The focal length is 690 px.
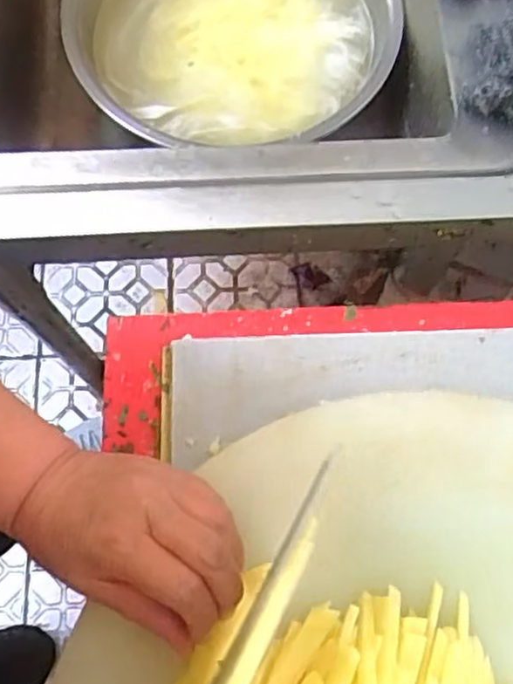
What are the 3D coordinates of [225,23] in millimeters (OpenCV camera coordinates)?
(-35, -362, 773)

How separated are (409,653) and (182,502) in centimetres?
13.8

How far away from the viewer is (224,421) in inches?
17.03

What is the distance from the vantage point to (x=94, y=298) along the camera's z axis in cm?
132.1

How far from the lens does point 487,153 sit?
0.551m

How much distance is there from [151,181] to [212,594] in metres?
0.330

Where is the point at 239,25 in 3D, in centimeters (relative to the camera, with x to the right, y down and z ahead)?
(-1.9, -35.9, 77.2)

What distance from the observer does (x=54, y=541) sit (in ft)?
1.148

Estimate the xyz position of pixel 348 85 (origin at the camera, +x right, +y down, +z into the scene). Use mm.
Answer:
(100, -279, 741)

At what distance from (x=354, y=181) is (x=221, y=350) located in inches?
7.34

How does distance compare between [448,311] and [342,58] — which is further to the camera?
[342,58]

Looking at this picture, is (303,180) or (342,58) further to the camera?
(342,58)

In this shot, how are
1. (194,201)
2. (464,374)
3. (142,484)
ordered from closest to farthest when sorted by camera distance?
(142,484)
(464,374)
(194,201)

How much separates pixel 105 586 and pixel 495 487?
223 millimetres

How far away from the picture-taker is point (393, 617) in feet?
1.189

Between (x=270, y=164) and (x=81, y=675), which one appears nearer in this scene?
(x=81, y=675)

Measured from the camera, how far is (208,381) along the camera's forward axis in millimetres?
443

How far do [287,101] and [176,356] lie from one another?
16.54 inches

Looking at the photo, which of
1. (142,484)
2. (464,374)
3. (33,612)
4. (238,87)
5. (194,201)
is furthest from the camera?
(33,612)

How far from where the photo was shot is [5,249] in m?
0.536

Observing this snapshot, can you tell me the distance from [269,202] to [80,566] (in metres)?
0.301

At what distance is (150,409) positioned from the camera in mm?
445

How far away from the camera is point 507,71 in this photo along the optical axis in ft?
1.766
